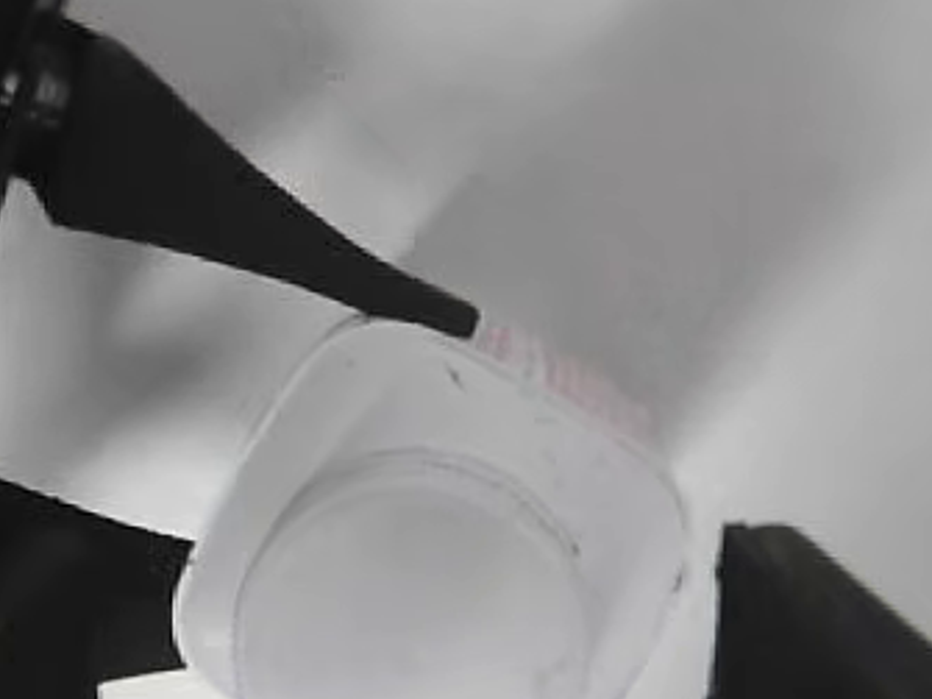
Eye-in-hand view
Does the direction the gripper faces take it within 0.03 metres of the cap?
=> Yes
